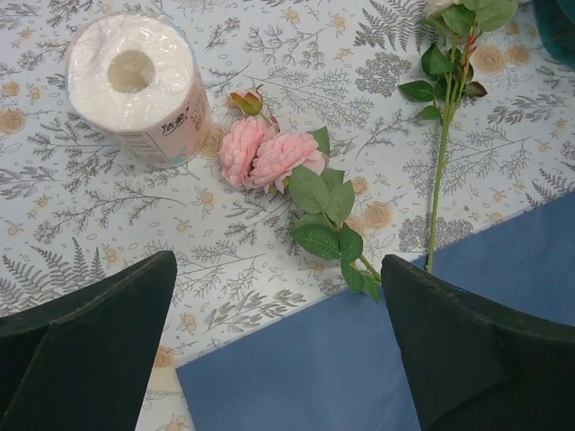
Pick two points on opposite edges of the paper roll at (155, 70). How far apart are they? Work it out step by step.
Actual span ≈ 10.3 cm
Opposite edges: (106, 131), (182, 38)
Span in the image = √((182 − 106)² + (131 − 38)²) = 120 px
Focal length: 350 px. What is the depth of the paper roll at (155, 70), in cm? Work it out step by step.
Depth = focal length × actual span ÷ span in the image = 350 × 10.3 ÷ 120 = 30.0 cm
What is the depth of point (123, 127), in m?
0.285
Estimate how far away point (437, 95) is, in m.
0.417
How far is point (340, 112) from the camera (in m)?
0.412
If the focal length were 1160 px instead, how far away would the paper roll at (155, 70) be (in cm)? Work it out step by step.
Depth = focal length × actual span ÷ span in the image = 1160 × 10.3 ÷ 120 = 99.6 cm
